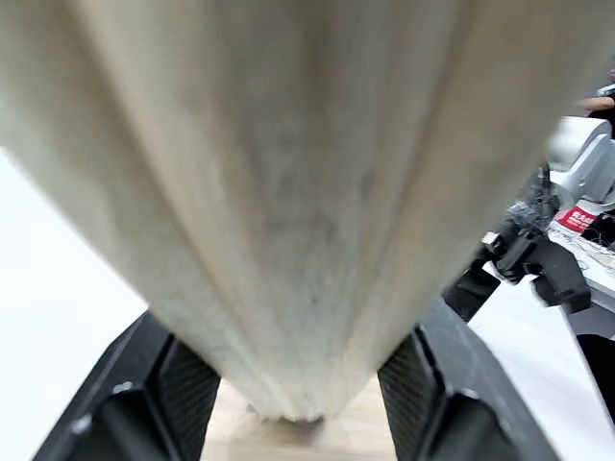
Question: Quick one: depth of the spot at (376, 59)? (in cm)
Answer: 2.8cm

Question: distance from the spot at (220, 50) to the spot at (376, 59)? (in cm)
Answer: 1.5cm

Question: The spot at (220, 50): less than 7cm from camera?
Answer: yes

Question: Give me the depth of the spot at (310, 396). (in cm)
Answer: 7.9cm

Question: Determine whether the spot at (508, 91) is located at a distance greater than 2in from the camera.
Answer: no

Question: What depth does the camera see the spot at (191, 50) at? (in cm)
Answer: 2.8cm

